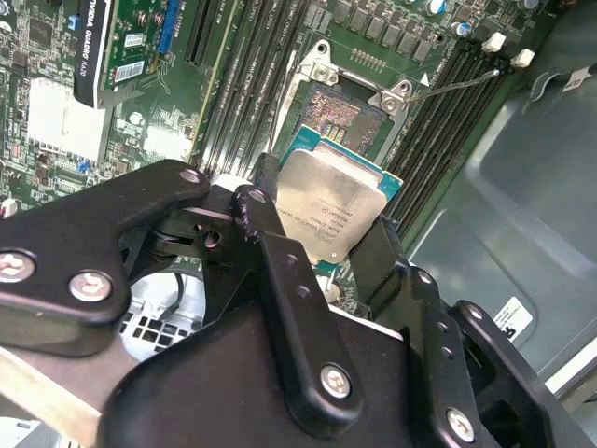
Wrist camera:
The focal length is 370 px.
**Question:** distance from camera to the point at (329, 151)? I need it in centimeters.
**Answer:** The camera is 14.4 cm from the point at (329, 151).

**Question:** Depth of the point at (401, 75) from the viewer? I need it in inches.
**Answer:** About 8.9 in from the camera.

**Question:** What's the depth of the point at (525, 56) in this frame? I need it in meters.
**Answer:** The depth is 0.205 m.

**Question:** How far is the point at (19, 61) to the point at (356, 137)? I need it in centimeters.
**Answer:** Somewhere around 21.0 cm.

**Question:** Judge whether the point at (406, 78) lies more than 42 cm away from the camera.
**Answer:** No

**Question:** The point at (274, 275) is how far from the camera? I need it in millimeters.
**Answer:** Maybe 79 mm.

